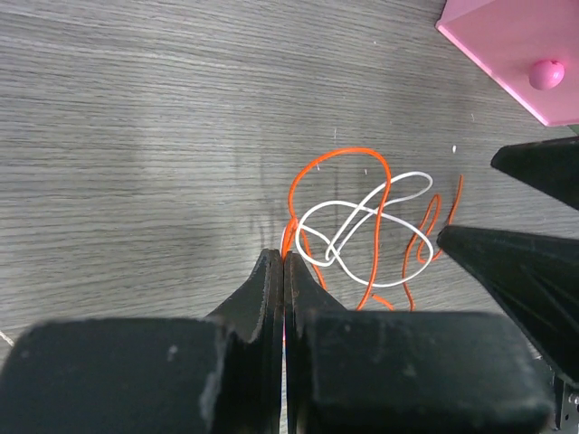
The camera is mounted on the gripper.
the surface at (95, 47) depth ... 0.15 m
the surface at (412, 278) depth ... 0.25 m
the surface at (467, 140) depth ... 0.26 m
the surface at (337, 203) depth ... 0.21 m
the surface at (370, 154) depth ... 0.22 m
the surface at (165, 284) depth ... 0.17 m
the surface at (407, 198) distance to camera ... 0.24 m
